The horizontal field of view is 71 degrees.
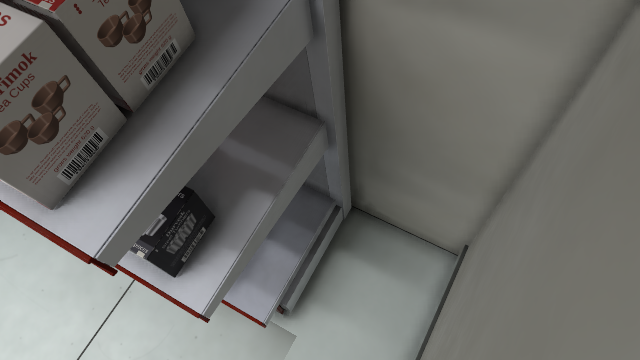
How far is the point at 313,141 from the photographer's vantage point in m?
0.87

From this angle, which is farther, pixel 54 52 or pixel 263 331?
pixel 263 331

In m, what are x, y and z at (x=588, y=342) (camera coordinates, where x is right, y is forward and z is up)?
(0.122, 0.205, -0.074)

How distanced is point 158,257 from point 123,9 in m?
0.38

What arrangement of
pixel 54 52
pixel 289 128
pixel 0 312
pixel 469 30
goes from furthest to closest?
1. pixel 0 312
2. pixel 289 128
3. pixel 469 30
4. pixel 54 52

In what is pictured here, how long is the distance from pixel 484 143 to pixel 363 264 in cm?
60.1

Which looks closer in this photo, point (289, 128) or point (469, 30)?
point (469, 30)

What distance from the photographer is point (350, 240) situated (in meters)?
1.30

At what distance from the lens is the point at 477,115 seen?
0.72 metres

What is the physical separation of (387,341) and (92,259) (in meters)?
0.90

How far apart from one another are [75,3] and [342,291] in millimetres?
999

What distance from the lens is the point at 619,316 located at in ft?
0.61

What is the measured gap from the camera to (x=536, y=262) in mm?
370

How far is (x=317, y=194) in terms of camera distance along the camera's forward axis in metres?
1.23

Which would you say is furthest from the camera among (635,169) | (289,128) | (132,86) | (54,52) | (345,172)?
(345,172)

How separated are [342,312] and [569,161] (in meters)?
0.89

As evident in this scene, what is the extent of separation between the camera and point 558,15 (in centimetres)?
50.4

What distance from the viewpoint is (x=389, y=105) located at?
2.674 ft

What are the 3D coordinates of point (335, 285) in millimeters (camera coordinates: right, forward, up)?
(43, 1246, -292)

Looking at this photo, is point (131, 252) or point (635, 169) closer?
point (635, 169)

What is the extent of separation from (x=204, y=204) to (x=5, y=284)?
3.195 ft

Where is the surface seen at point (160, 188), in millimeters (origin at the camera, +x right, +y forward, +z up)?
(-172, 487, -9)

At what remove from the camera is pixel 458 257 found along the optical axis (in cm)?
119.6
